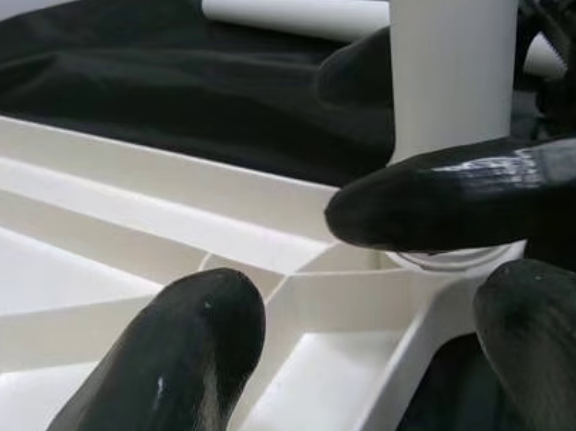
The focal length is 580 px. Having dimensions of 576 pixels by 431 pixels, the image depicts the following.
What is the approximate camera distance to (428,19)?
154 mm

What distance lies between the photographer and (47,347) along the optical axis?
24.3cm

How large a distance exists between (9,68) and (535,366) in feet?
1.563

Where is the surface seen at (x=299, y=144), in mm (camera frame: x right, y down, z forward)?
(7, -41, 340)

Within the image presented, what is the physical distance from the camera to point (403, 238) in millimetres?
140

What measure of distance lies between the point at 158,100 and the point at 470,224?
12.32 inches

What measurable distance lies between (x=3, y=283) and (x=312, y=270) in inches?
6.24

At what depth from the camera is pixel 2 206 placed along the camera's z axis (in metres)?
0.324

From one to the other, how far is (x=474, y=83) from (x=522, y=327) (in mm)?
96

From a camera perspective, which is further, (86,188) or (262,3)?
(262,3)

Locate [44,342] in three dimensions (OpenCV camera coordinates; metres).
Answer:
(-0.101, 0.053, 0.243)

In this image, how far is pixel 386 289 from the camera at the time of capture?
0.672ft

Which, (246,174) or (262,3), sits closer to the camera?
(246,174)

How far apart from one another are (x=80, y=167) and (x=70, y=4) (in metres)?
0.314

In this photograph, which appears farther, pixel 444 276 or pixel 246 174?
pixel 246 174

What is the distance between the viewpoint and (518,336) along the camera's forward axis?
83 mm

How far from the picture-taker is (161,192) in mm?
303

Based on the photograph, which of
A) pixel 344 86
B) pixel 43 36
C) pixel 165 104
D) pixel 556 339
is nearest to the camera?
pixel 556 339

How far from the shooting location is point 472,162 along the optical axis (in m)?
0.131

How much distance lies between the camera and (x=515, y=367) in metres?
0.084

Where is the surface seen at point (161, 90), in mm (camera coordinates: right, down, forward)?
(-85, -85, 405)

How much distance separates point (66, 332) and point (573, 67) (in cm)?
20.9

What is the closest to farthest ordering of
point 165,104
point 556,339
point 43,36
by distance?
1. point 556,339
2. point 165,104
3. point 43,36
